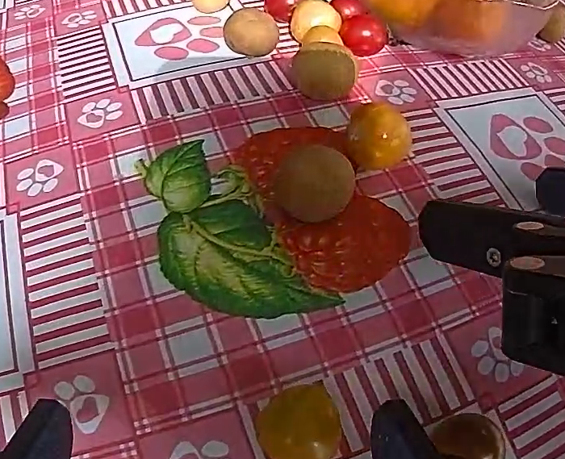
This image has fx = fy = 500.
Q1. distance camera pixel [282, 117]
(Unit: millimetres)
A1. Its depth is about 202 mm.

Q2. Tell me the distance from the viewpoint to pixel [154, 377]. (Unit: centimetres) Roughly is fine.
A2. Roughly 13 cm.

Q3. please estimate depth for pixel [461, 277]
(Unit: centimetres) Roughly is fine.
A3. I'd estimate 16 cm.

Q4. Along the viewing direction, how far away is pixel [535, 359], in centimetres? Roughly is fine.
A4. Maybe 9 cm.

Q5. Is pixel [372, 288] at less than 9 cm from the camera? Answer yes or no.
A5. No.

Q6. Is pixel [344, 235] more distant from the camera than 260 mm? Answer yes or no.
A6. No.

